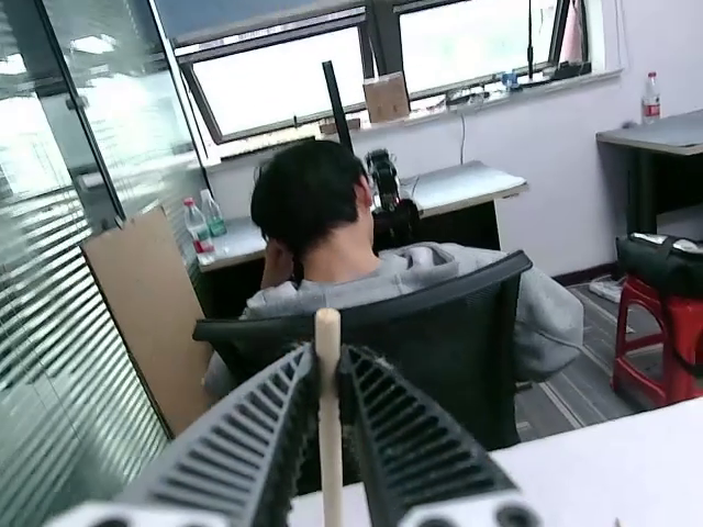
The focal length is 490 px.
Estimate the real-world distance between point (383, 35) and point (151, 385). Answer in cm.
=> About 162.4 cm.
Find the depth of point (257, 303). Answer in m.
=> 0.706 m.
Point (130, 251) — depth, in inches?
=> I'd estimate 41.5 in.
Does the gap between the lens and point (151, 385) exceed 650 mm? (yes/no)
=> Yes
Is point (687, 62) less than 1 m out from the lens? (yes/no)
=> No
